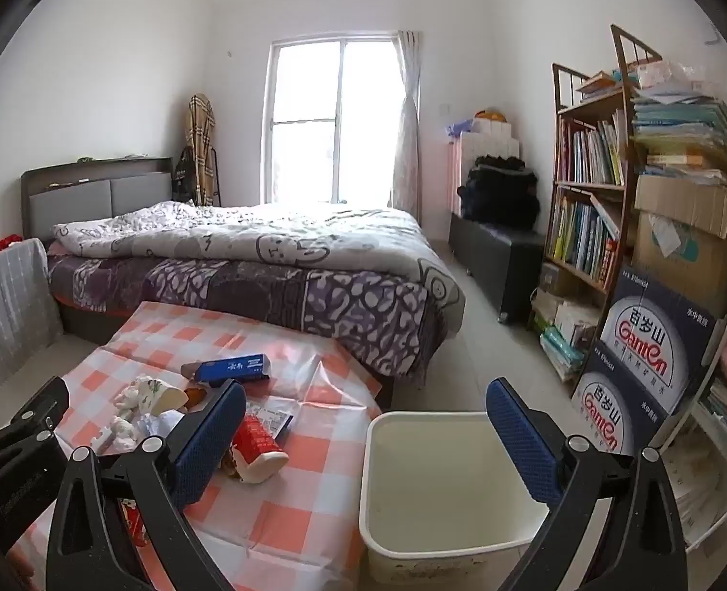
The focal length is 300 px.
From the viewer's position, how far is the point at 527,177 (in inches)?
61.93

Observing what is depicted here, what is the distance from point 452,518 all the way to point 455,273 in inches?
67.99

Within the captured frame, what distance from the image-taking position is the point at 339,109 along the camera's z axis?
234.2cm

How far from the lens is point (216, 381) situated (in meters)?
0.397

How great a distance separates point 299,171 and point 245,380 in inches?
101.62

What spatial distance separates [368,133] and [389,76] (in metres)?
0.626

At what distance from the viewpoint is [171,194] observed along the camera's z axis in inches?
82.88

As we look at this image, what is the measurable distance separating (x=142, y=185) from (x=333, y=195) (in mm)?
1726

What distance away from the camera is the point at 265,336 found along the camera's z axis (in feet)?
1.957

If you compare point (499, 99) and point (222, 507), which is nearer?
point (222, 507)

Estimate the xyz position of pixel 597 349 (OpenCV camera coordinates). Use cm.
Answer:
(67.8, 15.2, 65.2)

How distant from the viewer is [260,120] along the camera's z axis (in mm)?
2393

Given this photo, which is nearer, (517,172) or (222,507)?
(222,507)

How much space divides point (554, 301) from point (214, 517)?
3.879 feet

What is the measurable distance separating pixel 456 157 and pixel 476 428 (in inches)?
82.00

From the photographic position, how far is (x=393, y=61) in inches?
83.51

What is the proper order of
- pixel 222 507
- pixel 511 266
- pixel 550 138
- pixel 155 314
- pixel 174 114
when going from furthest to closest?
pixel 174 114, pixel 550 138, pixel 511 266, pixel 155 314, pixel 222 507

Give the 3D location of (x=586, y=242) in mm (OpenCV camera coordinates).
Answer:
(792, -192, 826)

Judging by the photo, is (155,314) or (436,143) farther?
(436,143)

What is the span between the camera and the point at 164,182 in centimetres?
199.8

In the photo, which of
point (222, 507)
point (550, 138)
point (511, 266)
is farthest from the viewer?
point (550, 138)

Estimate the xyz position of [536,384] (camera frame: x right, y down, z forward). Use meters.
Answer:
(0.586, 0.301, 0.853)

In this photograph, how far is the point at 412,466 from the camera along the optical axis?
414 millimetres
